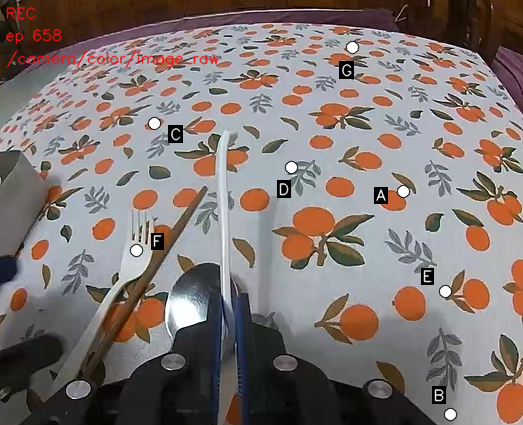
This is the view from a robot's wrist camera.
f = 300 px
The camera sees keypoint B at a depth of 0.110 metres.
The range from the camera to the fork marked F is 0.197 metres.
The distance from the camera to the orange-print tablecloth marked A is 0.207 metres.
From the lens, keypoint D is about 0.233 metres away.
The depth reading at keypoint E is 0.156 metres.
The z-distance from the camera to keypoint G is 0.385 metres.
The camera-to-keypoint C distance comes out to 0.298 metres.
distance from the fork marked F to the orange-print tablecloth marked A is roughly 0.196 metres
